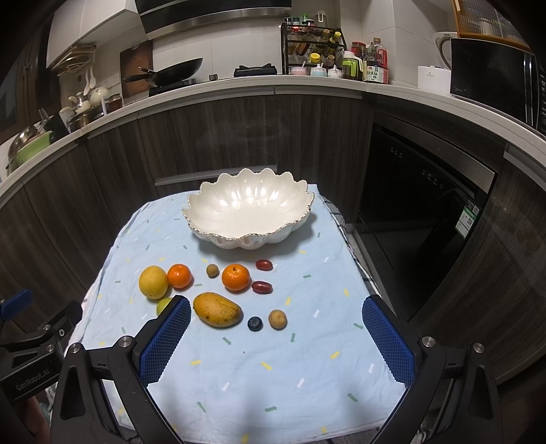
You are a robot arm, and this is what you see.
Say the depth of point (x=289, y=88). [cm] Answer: about 64.8 centimetres
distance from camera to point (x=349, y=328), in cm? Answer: about 27.3 centimetres
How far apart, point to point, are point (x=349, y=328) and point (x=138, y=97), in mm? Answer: about 1598 millimetres
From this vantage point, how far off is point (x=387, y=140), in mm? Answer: about 628 millimetres
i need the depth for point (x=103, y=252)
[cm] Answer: about 85.9 centimetres
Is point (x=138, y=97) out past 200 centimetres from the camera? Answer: no
